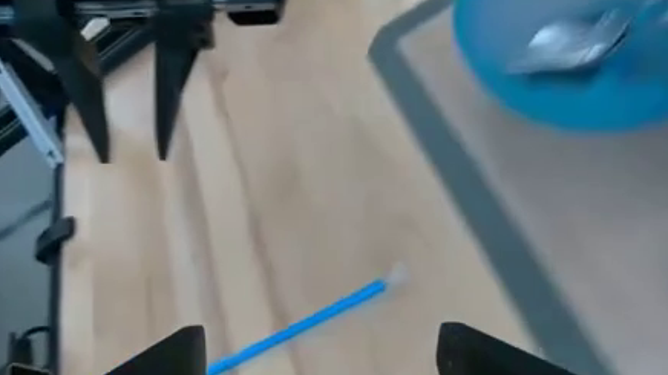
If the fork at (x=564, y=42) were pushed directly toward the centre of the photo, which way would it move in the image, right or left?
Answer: left
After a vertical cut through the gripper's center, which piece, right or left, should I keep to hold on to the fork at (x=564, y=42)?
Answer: right
